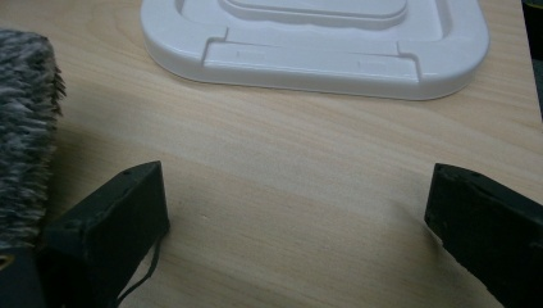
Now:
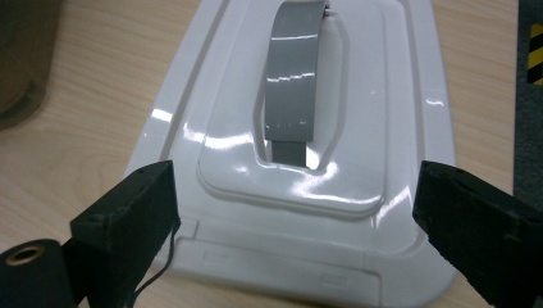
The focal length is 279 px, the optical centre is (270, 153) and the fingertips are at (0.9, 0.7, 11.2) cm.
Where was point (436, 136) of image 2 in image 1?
out of view
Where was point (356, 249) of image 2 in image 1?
[388, 40]
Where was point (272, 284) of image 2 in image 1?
[309, 71]
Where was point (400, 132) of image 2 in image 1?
out of view
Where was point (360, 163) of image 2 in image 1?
out of view
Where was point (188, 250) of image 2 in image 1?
[220, 51]
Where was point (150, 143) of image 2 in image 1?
out of view
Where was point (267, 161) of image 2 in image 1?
out of view
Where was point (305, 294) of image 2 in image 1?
[344, 77]
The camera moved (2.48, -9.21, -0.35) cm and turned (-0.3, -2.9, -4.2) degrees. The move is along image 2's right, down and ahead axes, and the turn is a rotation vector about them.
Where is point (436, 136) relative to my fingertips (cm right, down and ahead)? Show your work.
In image 1: out of view, so can't triangulate
Estimated depth ~ 15.8 cm
Right of the camera = (x - centre x) * depth / focal length = (436 - 270) * 15.8 / 279 = 9.4 cm
Down from the camera = (y - centre y) * depth / focal length = (136 - 153) * 15.8 / 279 = -1.0 cm
From the fingertips = (right, down, depth) - fingertips = (9.4, -1.0, 15.8) - (0.9, 0.7, 11.2) = (8.5, -1.7, 4.6) cm
If I closed now, would that point be between the fingertips? no
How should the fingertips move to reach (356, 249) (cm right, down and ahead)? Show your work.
In image 1: (388, 40)
Lens distortion: small
Corrected for the turn = (388, 40) rotated by (0.3, 2.9, 4.2) degrees = (414, 45)
Parallax in y = 45 - 249 = -204 px
Pixels from centre = 45 - 153 = -108 px
Depth = (focal length * move down - pixels from centre * move ahead) / parallax = (279 * (-9.21) - (-108) * (-0.35)) / (-204) = (-2569.59 - 37.8) / (-204) = -2607.39 / (-204) = 12.8 cm
Right of the camera = (x - centre x) * depth / focal length = (356 - 270) * 12.8 / 279 = 3.9 cm
Down from the camera = (y - centre y) * depth / focal length = (249 - 153) * 12.8 / 279 = 4.4 cm
From the fingertips = (right, down, depth) - fingertips = (3.9, 4.4, 12.8) - (0.9, 0.7, 11.2) = (3.0, 3.7, 1.6) cm
If I closed now, would that point be between the fingertips? no
